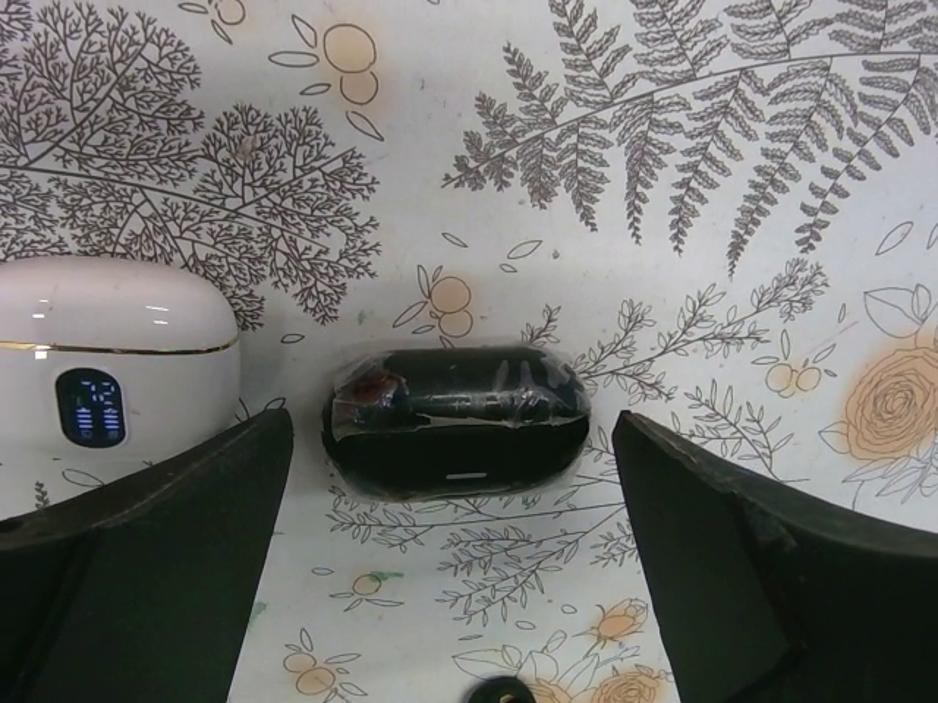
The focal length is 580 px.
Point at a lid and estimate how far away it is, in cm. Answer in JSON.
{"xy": [60, 300], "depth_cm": 11.1}
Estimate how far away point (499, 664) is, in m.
0.197
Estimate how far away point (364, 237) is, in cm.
13.8
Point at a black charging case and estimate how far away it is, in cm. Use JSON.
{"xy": [421, 423], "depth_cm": 13.0}
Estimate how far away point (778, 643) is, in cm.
7.4
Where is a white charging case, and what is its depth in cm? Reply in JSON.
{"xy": [122, 355], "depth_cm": 11.5}
